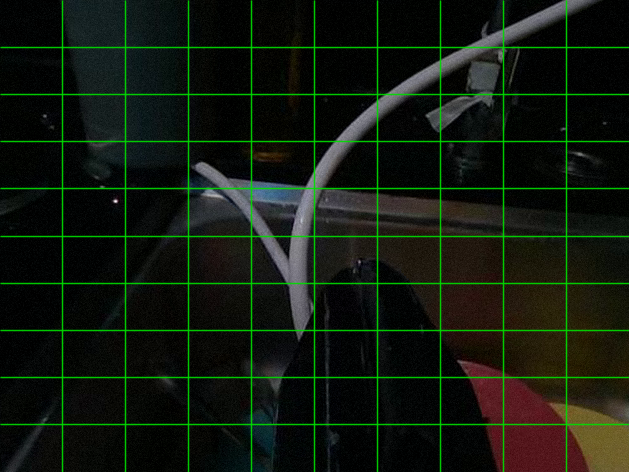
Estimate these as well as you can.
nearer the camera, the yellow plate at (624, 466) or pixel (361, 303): pixel (361, 303)
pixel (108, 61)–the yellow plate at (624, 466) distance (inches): 21.2
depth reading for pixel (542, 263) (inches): 17.5
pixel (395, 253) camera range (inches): 17.7
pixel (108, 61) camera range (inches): 14.7
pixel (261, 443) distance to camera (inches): 17.7
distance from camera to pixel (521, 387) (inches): 18.3
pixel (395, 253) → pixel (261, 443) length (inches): 7.9
